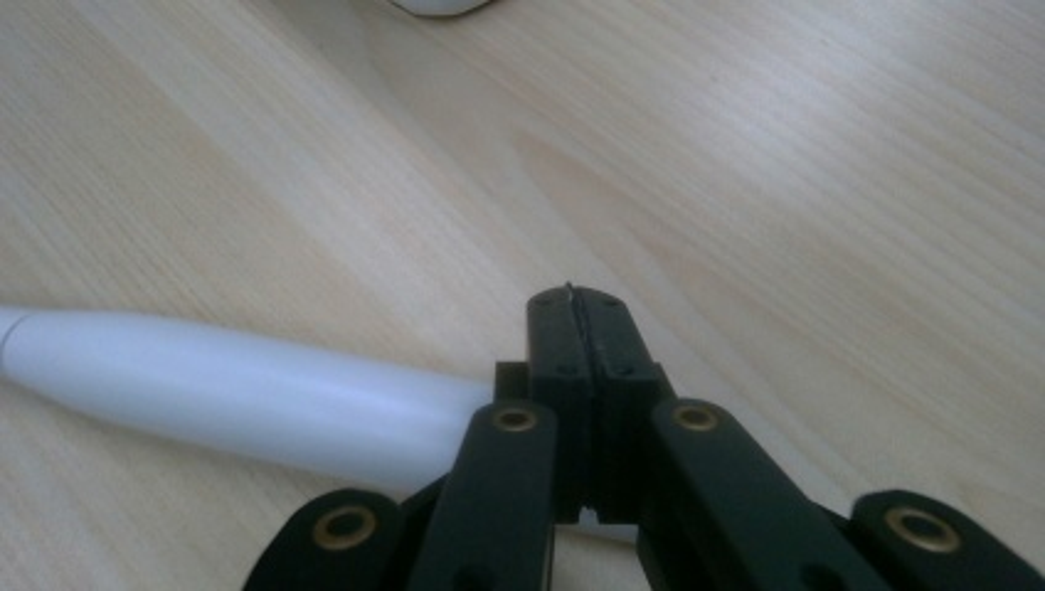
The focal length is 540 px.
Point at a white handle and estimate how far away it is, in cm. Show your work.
Position in the image: (232, 395)
Edge pixels: (224, 452), (249, 336)
Size in pixels = √((249 - 224)² + (452 - 336)²) = 119 px
Real size ≈ 2.5 cm
Distance = focal length × real size / size in pixels = 540 × 2.5 / 119 = 11.3 cm
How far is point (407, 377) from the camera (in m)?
0.097
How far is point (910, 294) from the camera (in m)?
0.151
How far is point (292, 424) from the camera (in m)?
0.109
